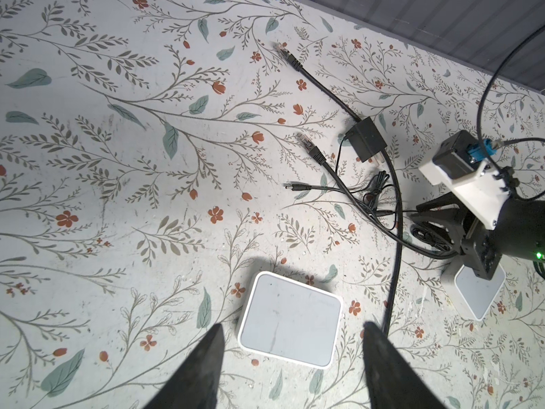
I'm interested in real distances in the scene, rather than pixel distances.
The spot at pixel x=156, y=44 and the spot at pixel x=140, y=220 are 196 mm apart.
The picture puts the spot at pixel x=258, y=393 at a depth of 233 mm.
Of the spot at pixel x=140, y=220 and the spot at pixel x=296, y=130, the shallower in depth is the spot at pixel x=140, y=220.
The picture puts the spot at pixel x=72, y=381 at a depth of 203 mm.
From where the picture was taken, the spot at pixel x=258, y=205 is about 275 mm away.
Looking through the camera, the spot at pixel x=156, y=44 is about 285 mm away.
